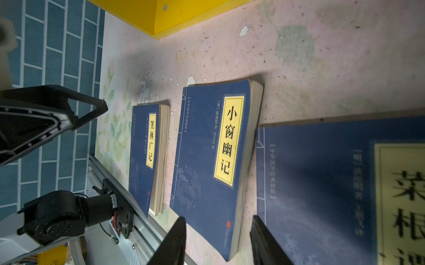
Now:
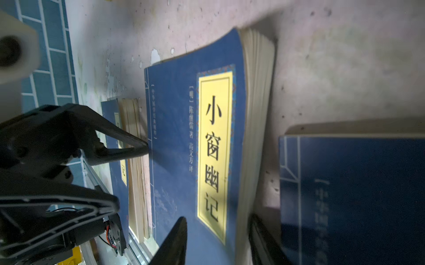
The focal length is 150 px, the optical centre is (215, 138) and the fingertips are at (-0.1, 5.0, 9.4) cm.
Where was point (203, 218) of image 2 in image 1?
[218, 176]
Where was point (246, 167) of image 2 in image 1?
[244, 140]
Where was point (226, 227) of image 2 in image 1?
[234, 175]
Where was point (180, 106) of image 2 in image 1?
[210, 111]
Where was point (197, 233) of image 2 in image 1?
[212, 188]
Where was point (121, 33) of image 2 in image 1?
[163, 61]
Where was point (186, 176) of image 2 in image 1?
[208, 153]
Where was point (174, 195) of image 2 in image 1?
[196, 167]
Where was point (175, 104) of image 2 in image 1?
[206, 110]
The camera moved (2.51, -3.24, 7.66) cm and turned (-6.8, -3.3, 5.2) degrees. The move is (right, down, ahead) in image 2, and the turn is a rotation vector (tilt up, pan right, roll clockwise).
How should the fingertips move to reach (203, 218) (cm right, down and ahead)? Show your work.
Same point in image 1: (218, 176)
Lens distortion: small
Without the rotation = (218, 176) rotated by (6.8, 3.3, -5.2) degrees = (229, 157)
Parallax in y = 157 - 218 = -61 px
Pixels from centre = 157 - 138 = 19 px
Depth = (focal length × move down - pixels from centre × move ahead) / parallax = (150 × (-3.24) - 19 × 7.66) / (-61) = (-486 - 145.54) / (-61) = -631.54 / (-61) = 10.4 cm
Right of the camera ≈ -0.9 cm
Down from the camera ≈ 5.2 cm
From the fingertips = (right, down, depth) - fingertips = (-0.9, 5.2, 10.4) - (-0.1, 5.0, 9.4) = (-0.8, 0.2, 1.0) cm
Between the fingers? maybe
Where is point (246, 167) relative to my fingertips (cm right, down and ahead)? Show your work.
Same point in image 1: (244, 140)
Lens distortion: small
Without the rotation = (244, 140) rotated by (6.8, 3.3, -5.2) degrees = (253, 119)
Parallax in y = 119 - 167 = -48 px
Pixels from centre = 119 - 138 = -19 px
Depth = (focal length × move down - pixels from centre × move ahead) / parallax = (150 × (-3.24) - (-19) × 7.66) / (-48) = (-486 - (-145.54)) / (-48) = -340.46 / (-48) = 7.1 cm
Right of the camera = (x - centre x) × depth / focal length = (246 - 215) × 7.1 / 150 = 1.5 cm
Down from the camera = (y - centre y) × depth / focal length = (167 - 138) × 7.1 / 150 = 1.4 cm
From the fingertips = (right, down, depth) - fingertips = (1.5, 1.4, 7.1) - (-0.1, 5.0, 9.4) = (1.6, -3.6, -2.3) cm
Between the fingers? no
